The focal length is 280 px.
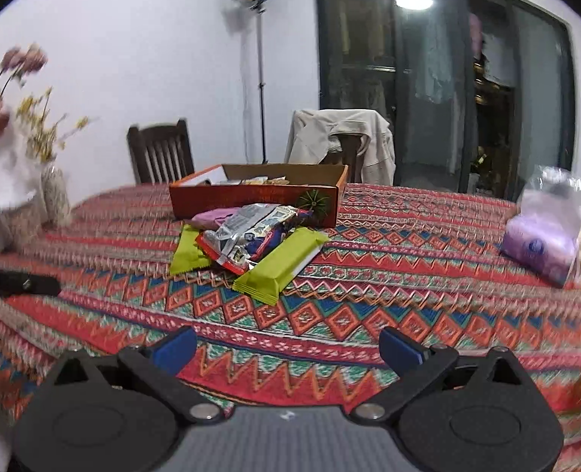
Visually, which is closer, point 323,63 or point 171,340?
point 171,340

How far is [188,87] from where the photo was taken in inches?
50.16

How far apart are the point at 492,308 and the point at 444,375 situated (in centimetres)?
26.3

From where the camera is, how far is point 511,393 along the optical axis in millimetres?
47

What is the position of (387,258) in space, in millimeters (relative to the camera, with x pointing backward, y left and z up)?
(-370, -133, -29)

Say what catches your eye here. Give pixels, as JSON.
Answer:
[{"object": "open orange cardboard box", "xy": [257, 197]}, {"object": "clear bag", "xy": [542, 242]}]

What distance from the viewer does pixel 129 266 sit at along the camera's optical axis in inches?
14.58

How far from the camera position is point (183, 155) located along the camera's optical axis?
1300mm

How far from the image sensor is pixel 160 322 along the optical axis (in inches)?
10.22

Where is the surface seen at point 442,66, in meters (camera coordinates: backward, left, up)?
(-1.695, -1.190, 1.376)

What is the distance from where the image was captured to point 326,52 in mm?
1771

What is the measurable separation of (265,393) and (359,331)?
4.16 inches

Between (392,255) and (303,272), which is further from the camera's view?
(392,255)

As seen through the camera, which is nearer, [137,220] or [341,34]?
[137,220]

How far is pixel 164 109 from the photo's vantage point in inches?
44.66

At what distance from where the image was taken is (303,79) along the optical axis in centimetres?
180.3

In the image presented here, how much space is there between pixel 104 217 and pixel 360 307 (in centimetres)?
64.2

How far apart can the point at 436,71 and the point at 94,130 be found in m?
2.258
